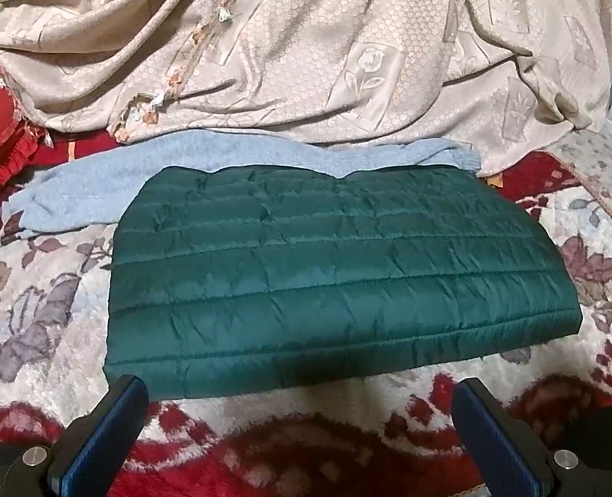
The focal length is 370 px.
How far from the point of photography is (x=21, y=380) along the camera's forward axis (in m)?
0.26

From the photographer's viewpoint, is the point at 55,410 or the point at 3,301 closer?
the point at 55,410

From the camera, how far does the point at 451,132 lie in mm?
617

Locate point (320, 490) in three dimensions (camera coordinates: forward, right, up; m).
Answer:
(0.247, 0.012, -0.194)

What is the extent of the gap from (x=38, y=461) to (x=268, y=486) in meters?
0.24

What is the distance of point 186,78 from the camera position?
1.760 ft

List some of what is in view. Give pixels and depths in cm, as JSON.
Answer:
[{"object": "beige patterned cloth", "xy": [275, 14], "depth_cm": 54.0}, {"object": "folded grey garment", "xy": [97, 186], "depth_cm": 49.1}, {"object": "dark green quilted garment", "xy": [334, 275], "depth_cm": 27.2}]

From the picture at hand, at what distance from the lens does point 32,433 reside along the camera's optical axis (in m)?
0.23

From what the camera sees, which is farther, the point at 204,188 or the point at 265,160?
the point at 265,160

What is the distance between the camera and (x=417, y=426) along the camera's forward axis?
0.903ft

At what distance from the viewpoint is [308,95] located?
0.58 meters

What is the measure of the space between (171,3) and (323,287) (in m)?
0.55

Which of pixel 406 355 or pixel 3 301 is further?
pixel 3 301

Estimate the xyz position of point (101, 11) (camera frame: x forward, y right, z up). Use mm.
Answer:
(433, -326, 397)

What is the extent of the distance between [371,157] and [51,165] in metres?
0.57

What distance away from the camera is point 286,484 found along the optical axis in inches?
9.78

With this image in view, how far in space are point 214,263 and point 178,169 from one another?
0.21 meters

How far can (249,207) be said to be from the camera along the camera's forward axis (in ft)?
1.13
